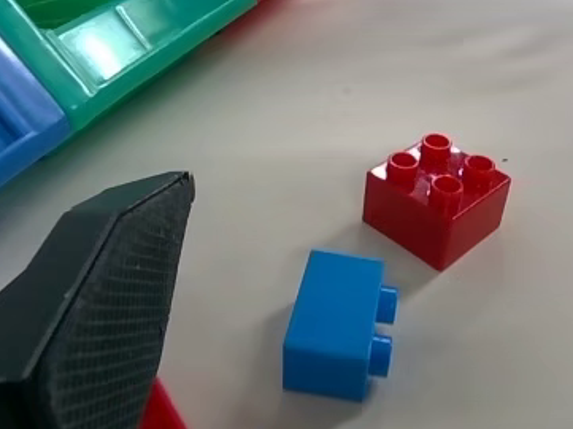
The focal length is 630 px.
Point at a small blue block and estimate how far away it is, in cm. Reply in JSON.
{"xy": [335, 347], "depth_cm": 13.7}
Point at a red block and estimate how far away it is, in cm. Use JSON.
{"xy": [434, 196], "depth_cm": 17.5}
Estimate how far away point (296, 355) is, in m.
0.137
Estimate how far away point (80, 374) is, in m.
0.062
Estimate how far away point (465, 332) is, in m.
0.160
